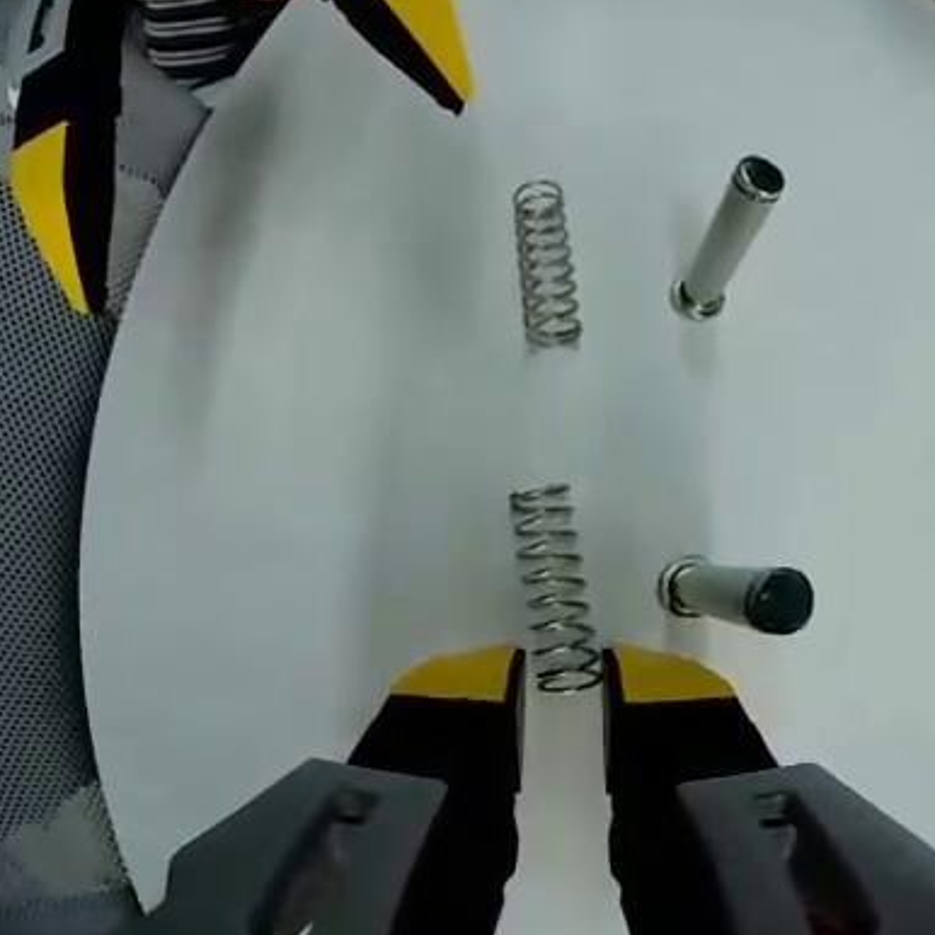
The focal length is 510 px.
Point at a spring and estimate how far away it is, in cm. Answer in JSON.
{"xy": [565, 660], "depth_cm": 12.0}
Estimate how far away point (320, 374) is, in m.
0.142
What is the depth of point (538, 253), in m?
0.151
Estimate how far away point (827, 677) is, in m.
0.117
